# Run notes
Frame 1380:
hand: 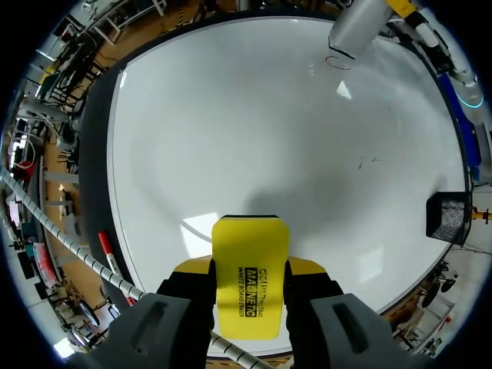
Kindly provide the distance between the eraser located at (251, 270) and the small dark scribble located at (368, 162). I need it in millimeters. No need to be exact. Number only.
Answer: 184
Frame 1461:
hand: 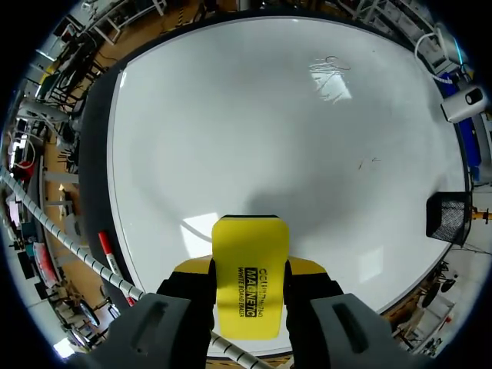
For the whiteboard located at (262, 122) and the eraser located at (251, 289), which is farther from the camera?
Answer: whiteboard
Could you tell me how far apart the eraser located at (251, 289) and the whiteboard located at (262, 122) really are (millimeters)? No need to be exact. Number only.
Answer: 159
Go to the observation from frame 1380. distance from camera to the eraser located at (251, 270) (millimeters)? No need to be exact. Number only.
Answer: 88
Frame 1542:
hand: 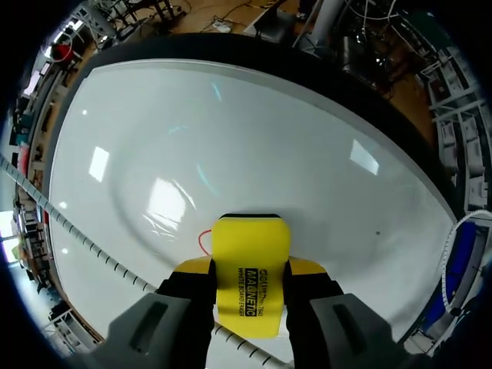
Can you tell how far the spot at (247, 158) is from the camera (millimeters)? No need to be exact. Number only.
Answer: 122
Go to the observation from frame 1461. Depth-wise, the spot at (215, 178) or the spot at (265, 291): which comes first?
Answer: spot at (265, 291)
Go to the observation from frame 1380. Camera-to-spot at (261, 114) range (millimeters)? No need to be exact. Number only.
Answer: 169
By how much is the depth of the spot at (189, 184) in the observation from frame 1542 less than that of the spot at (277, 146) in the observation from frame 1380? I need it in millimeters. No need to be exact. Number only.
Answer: 45
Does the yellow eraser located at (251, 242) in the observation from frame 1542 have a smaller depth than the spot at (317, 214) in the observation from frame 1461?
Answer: yes
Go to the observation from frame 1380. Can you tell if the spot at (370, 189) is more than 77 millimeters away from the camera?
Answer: yes
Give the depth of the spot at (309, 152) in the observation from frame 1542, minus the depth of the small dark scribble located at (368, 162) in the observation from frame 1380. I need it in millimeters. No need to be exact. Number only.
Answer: -40
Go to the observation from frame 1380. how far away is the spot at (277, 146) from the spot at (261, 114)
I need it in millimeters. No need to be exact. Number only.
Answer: 41
